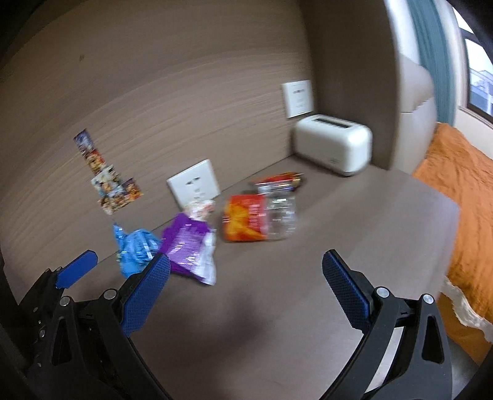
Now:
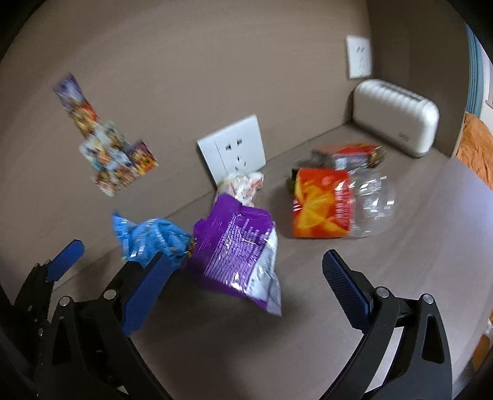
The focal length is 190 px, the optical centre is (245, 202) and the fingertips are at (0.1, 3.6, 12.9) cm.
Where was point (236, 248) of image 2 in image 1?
[186, 245]
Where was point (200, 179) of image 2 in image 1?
[171, 204]
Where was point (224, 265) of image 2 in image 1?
[178, 253]
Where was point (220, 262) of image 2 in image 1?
[176, 252]
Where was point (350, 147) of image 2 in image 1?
[275, 176]
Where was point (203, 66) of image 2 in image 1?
[171, 127]
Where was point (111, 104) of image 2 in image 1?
[112, 152]
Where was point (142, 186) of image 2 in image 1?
[132, 208]
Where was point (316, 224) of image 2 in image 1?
[240, 231]
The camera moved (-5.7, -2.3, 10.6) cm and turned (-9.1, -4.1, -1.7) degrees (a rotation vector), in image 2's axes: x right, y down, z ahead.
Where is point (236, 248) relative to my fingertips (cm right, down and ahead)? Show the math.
Match in image 1: (186, 245)
Lens distortion: too large to triangulate
Depth by eye ≈ 15.2 cm
Right of the camera = (x - centre x) · depth / focal length = (236 - 245) · 15.2 / 190 = -0.7 cm
Down from the camera = (y - centre y) · depth / focal length = (248 - 202) · 15.2 / 190 = 3.7 cm
Offset = (right, down, depth) - fingertips = (-0.7, 3.7, 15.2) - (0.1, 3.6, 12.9) = (-0.8, 0.1, 2.3) cm
Is that point where the fingertips would close? no
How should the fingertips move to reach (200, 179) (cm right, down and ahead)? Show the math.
Match in image 1: (171, 204)
Lens distortion: too large to triangulate
Depth by eye ≈ 26.3 cm
Right of the camera = (x - centre x) · depth / focal length = (200 - 245) · 26.3 / 190 = -6.2 cm
Down from the camera = (y - centre y) · depth / focal length = (179 - 202) · 26.3 / 190 = -3.2 cm
Offset = (right, down, depth) - fingertips = (-6.2, -3.2, 26.3) - (0.1, 3.6, 12.9) = (-6.3, -6.8, 13.4) cm
Is that point where the fingertips would close? no
